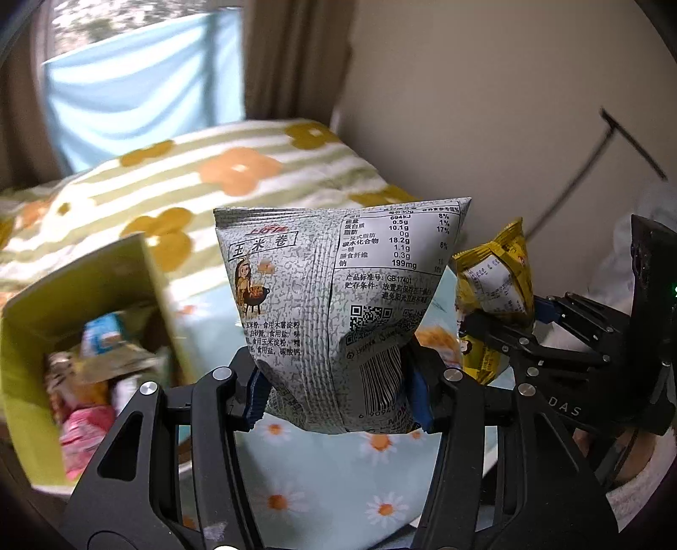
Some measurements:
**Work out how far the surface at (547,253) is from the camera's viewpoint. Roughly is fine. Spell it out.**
sixty-one centimetres

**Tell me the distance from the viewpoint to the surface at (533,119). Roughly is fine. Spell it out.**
fifty-one centimetres

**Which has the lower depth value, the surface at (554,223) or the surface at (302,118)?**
the surface at (554,223)

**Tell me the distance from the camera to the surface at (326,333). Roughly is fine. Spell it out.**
seven centimetres

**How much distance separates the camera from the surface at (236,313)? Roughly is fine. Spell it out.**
thirty-five centimetres

